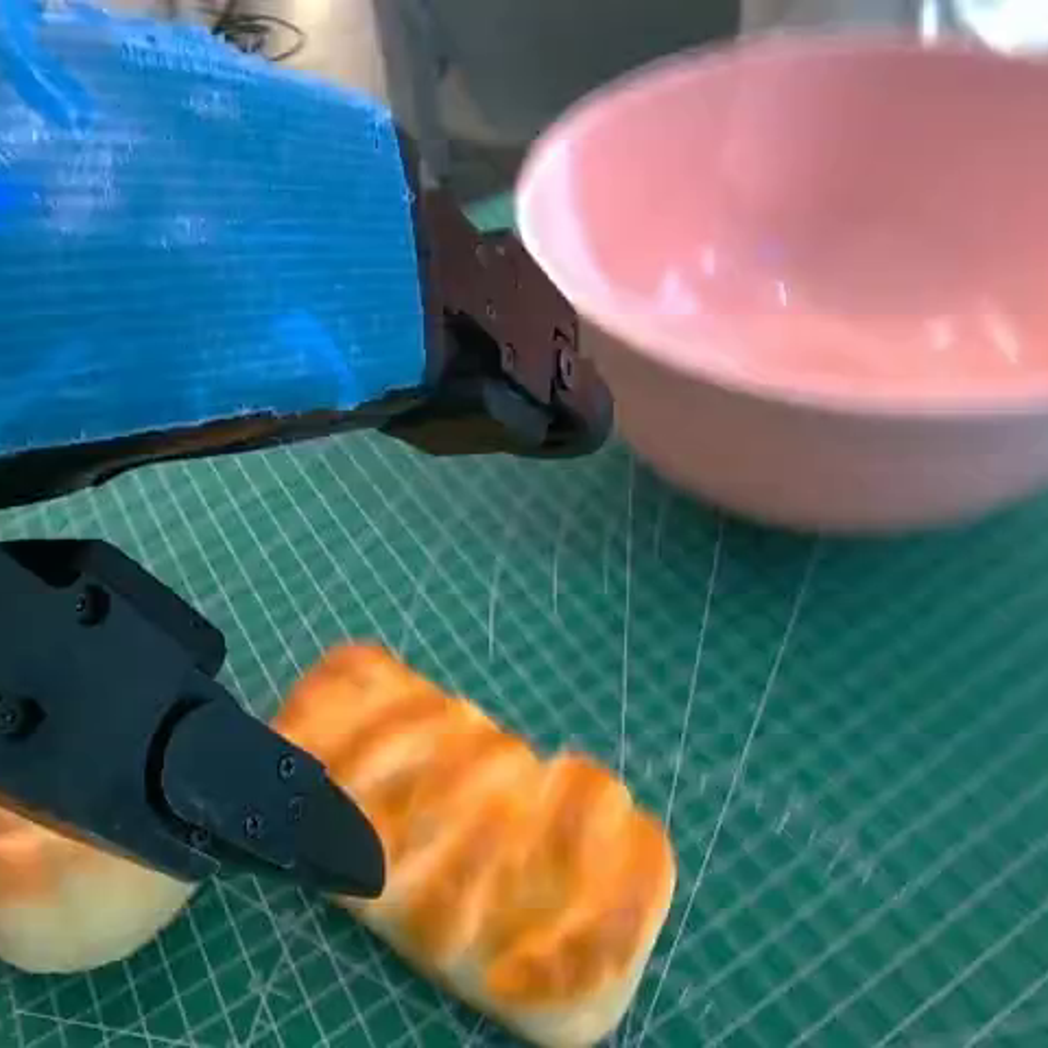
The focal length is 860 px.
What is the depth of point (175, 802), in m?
0.087
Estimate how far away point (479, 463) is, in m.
0.328
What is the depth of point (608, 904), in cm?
18.2
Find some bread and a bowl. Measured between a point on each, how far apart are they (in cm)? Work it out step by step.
Bread: pixel (529, 874), depth ≈ 18.8 cm
Bowl: pixel (839, 256), depth ≈ 32.7 cm
Difference in the image plane ≈ 22.6 cm
Depth difference = 32.7 - 18.8 = 13.9 cm
Straight-line distance = √(difference in the image plane² + depth difference²) = √(22.6² + 13.9²) = 26.5 cm
